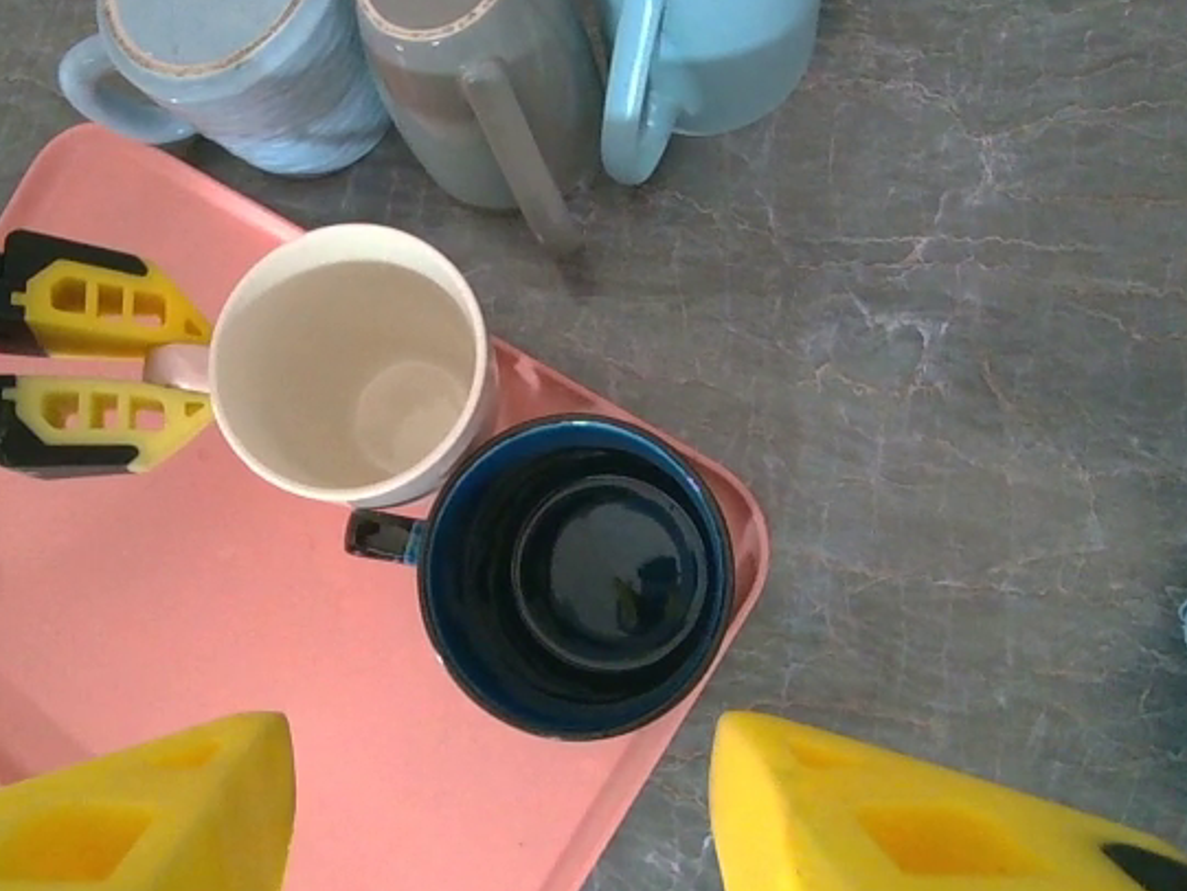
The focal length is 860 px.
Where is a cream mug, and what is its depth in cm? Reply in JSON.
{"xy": [349, 365], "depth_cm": 30.9}
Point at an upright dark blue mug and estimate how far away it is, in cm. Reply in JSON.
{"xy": [580, 573], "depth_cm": 31.3}
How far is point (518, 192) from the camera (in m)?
0.294
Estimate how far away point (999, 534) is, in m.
0.290
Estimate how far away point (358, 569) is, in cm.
34.4
